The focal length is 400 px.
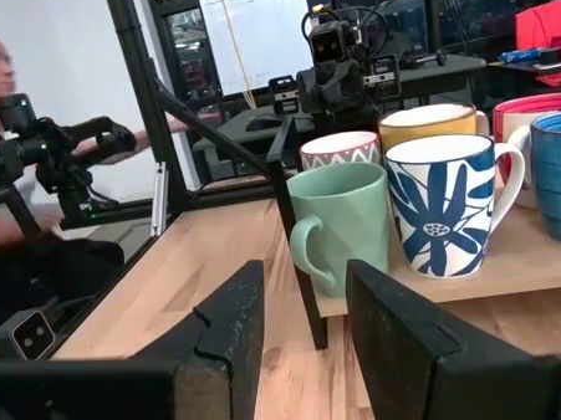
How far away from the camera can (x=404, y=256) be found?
38.3 cm

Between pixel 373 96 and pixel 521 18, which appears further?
pixel 521 18

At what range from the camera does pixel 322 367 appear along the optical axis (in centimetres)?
34.2

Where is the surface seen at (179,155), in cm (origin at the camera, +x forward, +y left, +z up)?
(79.5, 19.9, 10.7)

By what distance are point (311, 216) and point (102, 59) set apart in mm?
2992

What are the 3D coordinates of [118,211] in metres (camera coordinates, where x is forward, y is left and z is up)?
(0.853, 0.344, -0.004)

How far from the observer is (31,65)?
8.520 feet

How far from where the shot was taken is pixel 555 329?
328mm

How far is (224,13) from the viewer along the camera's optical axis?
3.054 m

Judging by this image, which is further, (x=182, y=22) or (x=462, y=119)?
(x=182, y=22)

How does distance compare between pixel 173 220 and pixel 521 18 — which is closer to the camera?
pixel 173 220

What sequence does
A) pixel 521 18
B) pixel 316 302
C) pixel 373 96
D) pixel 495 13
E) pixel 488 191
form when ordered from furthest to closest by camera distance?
pixel 495 13
pixel 521 18
pixel 373 96
pixel 316 302
pixel 488 191

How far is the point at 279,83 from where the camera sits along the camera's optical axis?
59.9 centimetres

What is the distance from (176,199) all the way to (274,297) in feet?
1.347

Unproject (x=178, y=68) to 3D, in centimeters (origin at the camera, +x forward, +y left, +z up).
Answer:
(345.7, 87.9, 121.4)

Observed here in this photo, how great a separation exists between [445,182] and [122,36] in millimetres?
637

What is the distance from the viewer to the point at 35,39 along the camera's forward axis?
8.456ft

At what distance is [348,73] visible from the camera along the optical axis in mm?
529

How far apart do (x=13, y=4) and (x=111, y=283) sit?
2752 mm

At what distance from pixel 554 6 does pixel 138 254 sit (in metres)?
3.089

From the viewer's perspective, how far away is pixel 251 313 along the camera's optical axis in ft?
0.245

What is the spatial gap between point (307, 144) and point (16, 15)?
289.2 centimetres

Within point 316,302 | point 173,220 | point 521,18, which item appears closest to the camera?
point 316,302
